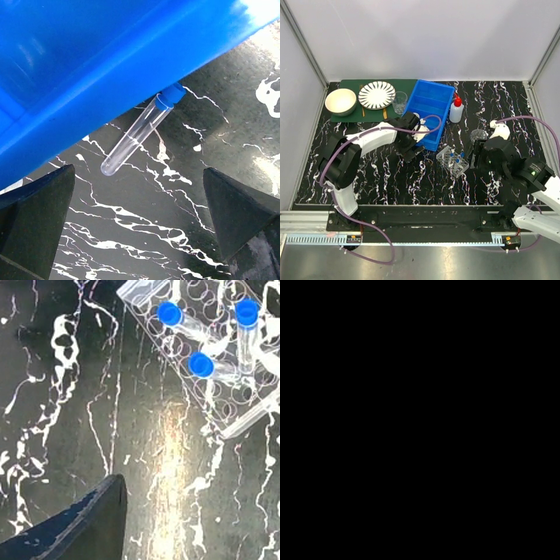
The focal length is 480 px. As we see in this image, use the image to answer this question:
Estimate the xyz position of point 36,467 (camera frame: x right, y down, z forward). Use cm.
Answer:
(-8.6, 4.0, 42.3)

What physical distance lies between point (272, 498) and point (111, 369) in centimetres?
16.1

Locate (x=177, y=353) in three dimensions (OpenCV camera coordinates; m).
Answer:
(0.029, -0.050, 0.368)

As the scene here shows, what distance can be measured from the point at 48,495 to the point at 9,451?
0.05m

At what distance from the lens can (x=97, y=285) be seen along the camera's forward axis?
0.40 metres

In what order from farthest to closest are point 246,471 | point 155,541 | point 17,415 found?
point 17,415
point 155,541
point 246,471

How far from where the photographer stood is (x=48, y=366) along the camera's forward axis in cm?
41.6

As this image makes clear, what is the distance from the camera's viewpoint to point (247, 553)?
0.35 m

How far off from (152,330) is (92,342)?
0.05 m

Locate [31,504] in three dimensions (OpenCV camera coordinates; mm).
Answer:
(-90, 72, 425)

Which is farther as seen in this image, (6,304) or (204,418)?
(6,304)

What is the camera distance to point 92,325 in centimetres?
39.9

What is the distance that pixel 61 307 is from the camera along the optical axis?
410 millimetres

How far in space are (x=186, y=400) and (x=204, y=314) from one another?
6.6 centimetres

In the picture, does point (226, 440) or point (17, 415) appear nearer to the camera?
point (226, 440)

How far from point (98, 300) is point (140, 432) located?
112 millimetres

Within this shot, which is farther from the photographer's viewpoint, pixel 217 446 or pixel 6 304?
pixel 6 304

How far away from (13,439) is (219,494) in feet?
0.61

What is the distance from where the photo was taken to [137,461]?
1.258ft

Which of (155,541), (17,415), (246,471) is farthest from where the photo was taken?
(17,415)

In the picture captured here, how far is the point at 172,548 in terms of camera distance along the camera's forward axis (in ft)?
1.22

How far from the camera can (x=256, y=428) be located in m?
0.34

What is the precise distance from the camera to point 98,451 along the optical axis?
0.40 m
